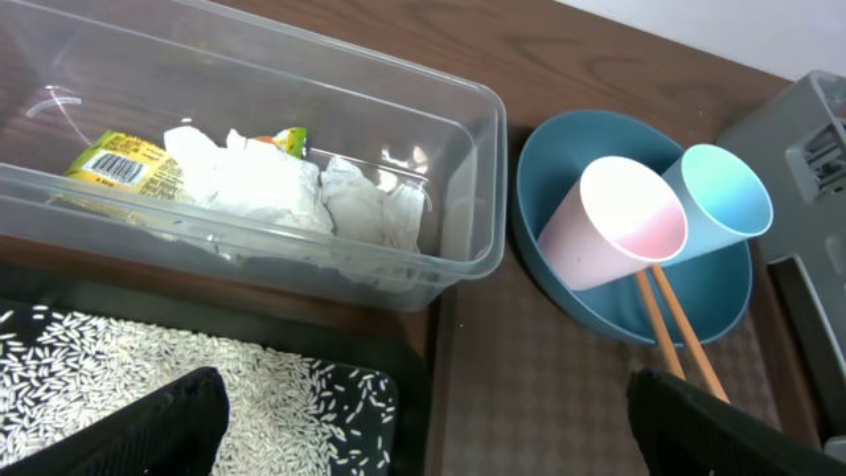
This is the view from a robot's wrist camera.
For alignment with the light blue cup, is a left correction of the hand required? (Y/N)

N

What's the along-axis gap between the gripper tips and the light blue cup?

24.5 cm along the approach axis.

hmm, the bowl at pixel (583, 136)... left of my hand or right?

For the bowl, it's right.

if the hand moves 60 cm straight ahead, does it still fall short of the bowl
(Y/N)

N

